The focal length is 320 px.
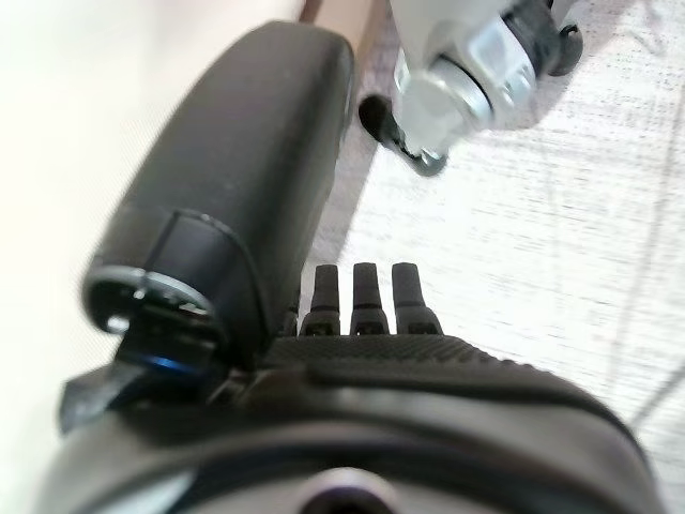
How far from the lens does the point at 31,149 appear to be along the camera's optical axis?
293 mm

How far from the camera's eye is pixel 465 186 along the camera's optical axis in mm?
580

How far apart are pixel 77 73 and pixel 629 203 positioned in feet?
2.50

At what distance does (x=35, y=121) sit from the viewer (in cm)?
29.1

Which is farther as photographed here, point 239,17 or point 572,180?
point 572,180

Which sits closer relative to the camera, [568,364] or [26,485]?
[26,485]

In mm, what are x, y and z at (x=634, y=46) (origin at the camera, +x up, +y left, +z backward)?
(335, -514, -511)

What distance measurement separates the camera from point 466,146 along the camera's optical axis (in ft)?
1.89

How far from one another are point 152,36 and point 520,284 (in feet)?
2.05

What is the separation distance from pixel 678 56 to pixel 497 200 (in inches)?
13.78

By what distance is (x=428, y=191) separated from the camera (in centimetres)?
59.4

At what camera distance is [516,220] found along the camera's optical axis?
0.56 metres

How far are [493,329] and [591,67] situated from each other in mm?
463

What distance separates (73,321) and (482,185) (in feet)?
2.03

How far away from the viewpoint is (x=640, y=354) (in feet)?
1.73

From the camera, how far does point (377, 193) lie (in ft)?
2.02

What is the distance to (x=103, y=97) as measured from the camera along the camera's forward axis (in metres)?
0.29

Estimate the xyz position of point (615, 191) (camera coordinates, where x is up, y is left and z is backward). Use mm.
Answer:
(102, -488, -525)

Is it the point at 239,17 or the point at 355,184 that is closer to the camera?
the point at 239,17

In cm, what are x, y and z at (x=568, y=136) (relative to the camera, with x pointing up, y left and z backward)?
(19.5, -41.9, -53.8)

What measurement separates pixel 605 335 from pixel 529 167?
0.31 meters
